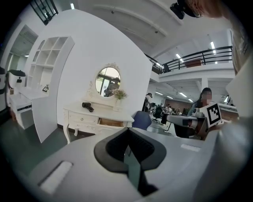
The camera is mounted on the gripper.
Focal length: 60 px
### how far is it the table seen at (x=91, y=112) to the open drawer seen at (x=110, y=122)
I need it in mm. No need to be exact. Reply in plain English.
The Euclidean distance from the table seen at (x=91, y=112) to the open drawer seen at (x=110, y=122) measures 296 mm.

### Q: distance between the spot at pixel (x=174, y=103) and the spot at pixel (x=112, y=80) in mm? No need to be exact. Reply in plain English.
The spot at pixel (x=112, y=80) lies at a distance from the spot at pixel (x=174, y=103) of about 6585 mm.

### How much distance separates the camera from the open drawer seen at (x=110, y=122) in mm? No need to be exact. Reply in plain English.
The camera sees the open drawer seen at (x=110, y=122) at a depth of 792 mm.

### How far is the spot at pixel (x=105, y=105) from where the picture was taken in mm? No need to be exact. Reply in plain English.
The range from the camera to the spot at pixel (x=105, y=105) is 990 mm.

### How far from the camera would you say the table seen at (x=91, y=112) is in mm? No need to be exact. Reply in plain English.
Relative to the camera, the table seen at (x=91, y=112) sits at a depth of 651 mm.

### How far from the spot at pixel (x=127, y=102) is the spot at pixel (x=104, y=60) in mm? No need to be exact. Reply in plain English.
The spot at pixel (x=104, y=60) and the spot at pixel (x=127, y=102) are 901 mm apart.

